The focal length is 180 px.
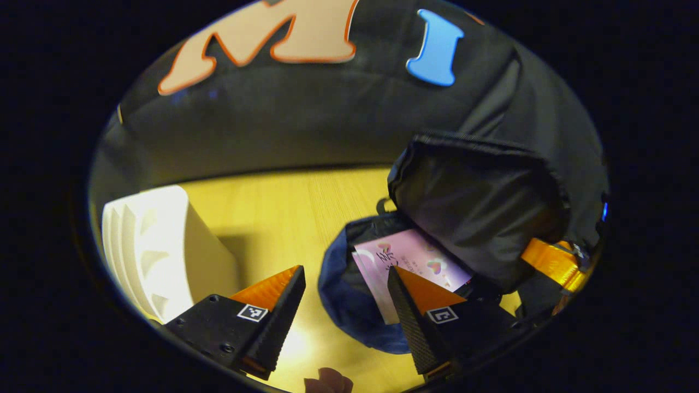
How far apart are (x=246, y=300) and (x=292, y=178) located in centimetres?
38.5

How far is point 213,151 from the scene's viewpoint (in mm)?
281

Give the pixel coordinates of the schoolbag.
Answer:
[349, 295]

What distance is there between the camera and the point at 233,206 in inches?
12.85

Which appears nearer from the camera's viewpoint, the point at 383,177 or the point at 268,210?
the point at 268,210

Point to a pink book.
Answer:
(409, 256)

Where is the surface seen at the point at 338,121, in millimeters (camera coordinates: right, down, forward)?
(-22, -183, 329)

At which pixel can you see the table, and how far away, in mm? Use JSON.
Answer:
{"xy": [284, 202], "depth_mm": 366}

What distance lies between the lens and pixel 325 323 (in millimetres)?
202

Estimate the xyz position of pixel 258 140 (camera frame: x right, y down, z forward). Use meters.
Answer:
(-0.188, -0.140, 0.305)

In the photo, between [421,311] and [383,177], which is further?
[383,177]

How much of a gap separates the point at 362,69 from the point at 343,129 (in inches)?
6.15

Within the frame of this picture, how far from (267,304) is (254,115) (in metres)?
0.33

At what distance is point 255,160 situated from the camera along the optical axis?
348mm

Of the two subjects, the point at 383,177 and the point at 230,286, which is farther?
the point at 383,177

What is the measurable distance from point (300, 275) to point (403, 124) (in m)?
0.41

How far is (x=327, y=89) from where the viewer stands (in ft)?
0.84

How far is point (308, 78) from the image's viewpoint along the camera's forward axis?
8.90 inches

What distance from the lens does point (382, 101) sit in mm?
306

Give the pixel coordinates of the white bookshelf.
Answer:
(158,245)

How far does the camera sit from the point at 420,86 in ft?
0.95
